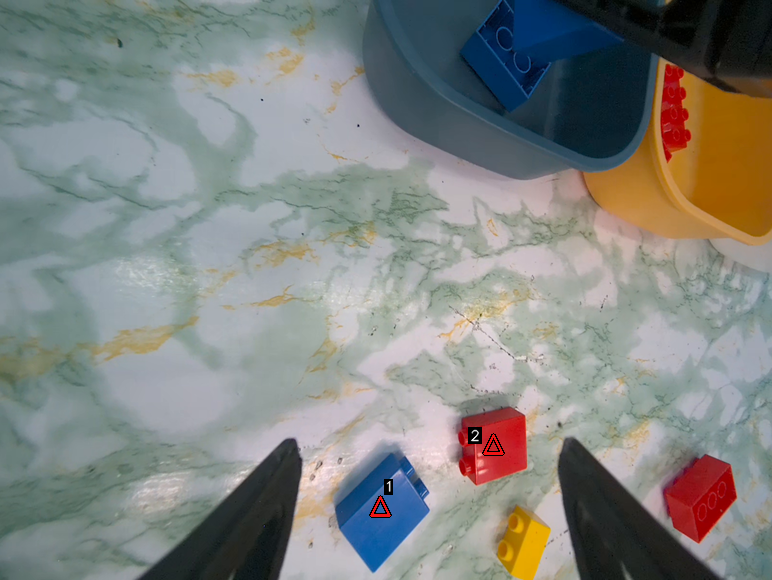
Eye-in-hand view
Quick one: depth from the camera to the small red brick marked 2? The small red brick marked 2 has a depth from the camera of 19.6 cm.
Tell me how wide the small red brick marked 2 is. Side to side, the width of the small red brick marked 2 is about 4.2 cm.
